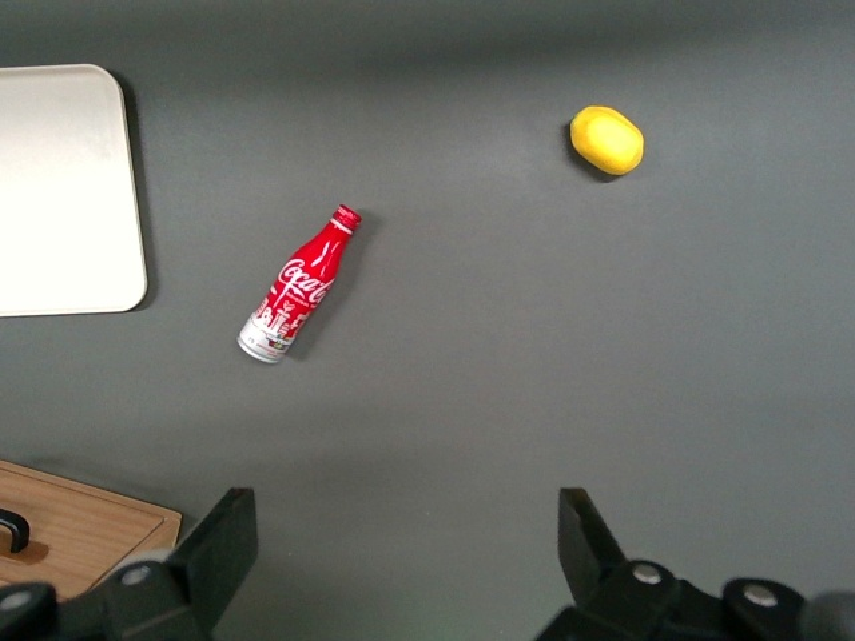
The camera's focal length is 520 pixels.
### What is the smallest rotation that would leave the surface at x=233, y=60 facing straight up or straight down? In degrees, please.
0°.

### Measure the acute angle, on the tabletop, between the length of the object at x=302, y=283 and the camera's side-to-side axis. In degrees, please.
53°.

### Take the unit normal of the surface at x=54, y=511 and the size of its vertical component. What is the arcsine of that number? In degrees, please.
0°.

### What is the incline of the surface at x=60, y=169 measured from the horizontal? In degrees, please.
0°.

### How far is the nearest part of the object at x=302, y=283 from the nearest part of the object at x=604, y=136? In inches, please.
9.2 inches.

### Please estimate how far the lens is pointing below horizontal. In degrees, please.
82°.

